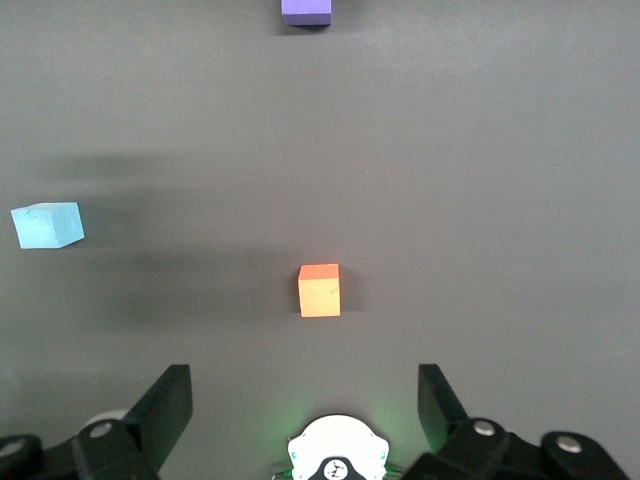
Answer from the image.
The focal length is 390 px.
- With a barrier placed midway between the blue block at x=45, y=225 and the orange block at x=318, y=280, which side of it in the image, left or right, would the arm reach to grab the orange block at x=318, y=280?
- Right.
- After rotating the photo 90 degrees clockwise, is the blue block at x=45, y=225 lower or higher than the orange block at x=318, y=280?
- Higher.
